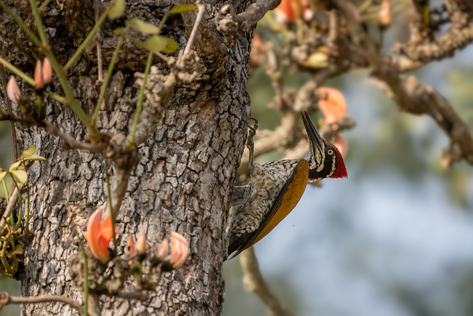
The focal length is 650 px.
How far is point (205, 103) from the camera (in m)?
0.772
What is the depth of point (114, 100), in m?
0.754
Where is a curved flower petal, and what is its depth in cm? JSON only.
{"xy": [99, 235], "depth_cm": 61.4}
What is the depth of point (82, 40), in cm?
73.6
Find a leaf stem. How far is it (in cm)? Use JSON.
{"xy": [141, 100], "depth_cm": 60.7}
